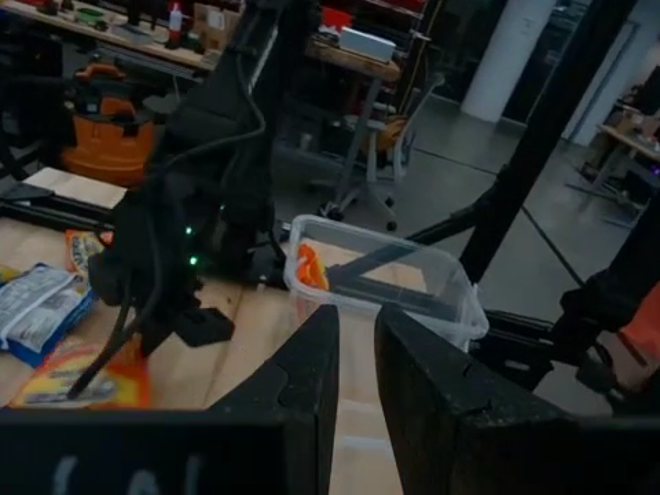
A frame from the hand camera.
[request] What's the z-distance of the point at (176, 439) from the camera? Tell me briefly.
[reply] In this image, the depth of the point at (176, 439) is roughly 3.4 cm.
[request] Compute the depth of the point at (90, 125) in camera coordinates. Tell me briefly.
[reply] Seen from the camera, the point at (90, 125) lies at a depth of 214.8 cm.
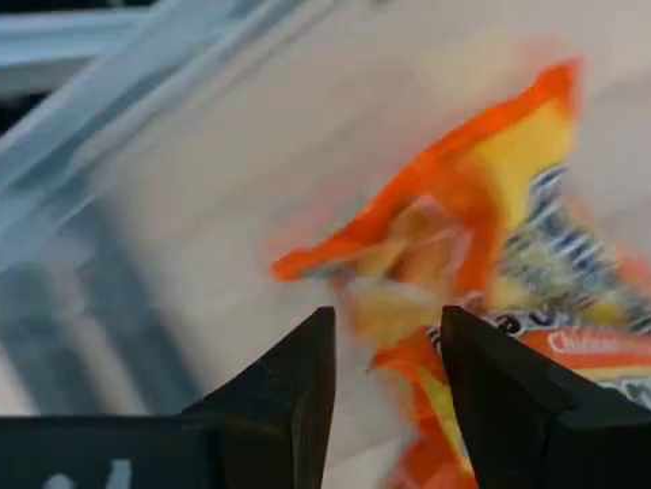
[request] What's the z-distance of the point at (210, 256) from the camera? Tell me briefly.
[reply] In this image, the depth of the point at (210, 256) is roughly 21.5 cm.
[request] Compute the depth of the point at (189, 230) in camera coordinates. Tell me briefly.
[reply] Seen from the camera, the point at (189, 230) lies at a depth of 21.8 cm.
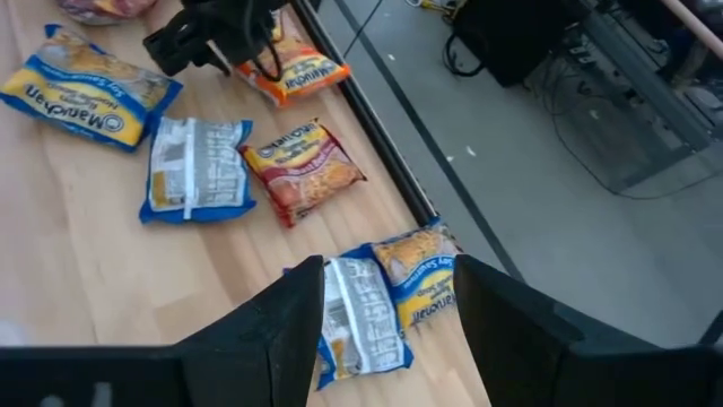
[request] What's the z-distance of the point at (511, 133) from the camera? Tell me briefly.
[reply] In this image, the depth of the point at (511, 133) is roughly 224.6 cm.
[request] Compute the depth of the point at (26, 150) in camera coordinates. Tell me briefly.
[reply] Seen from the camera, the point at (26, 150) lies at a depth of 37.6 cm.
